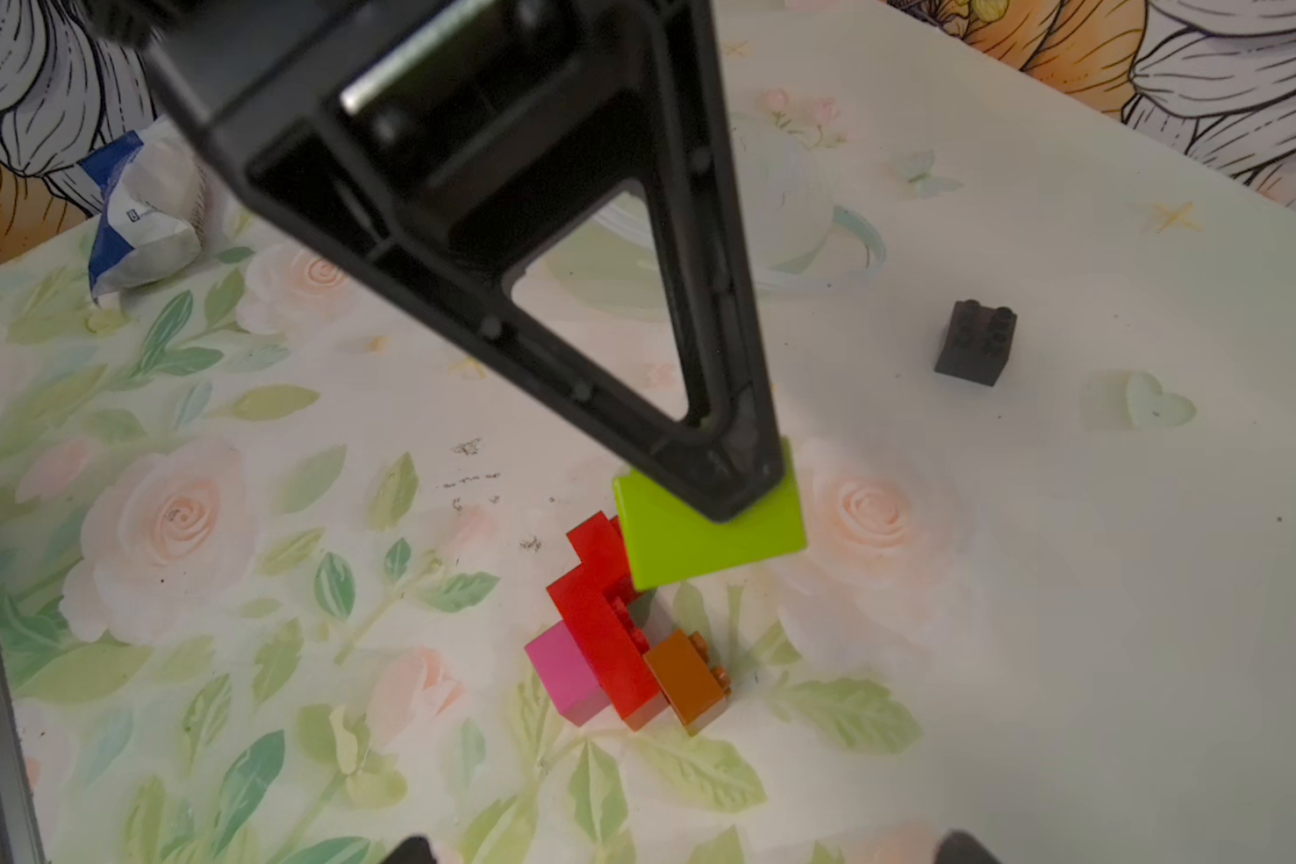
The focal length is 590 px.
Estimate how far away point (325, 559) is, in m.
0.303
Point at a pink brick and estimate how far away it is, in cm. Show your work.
Position in the image: (561, 667)
Opposite edges: (542, 634), (591, 717)
Size in the image = √((591 - 542)² + (717 - 634)²) = 96 px
Physical size ≈ 3.9 cm
Depth = focal length × physical size / size in the image = 590 × 3.9 / 96 = 24.0 cm
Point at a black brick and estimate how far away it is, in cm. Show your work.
Position in the image: (977, 342)
Opposite edges: (945, 333), (1010, 350)
Size in the image = √((1010 - 945)² + (350 - 333)²) = 67 px
Physical size ≈ 3.2 cm
Depth = focal length × physical size / size in the image = 590 × 3.2 / 67 = 28.2 cm
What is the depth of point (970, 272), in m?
0.344
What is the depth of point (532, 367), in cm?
8.9
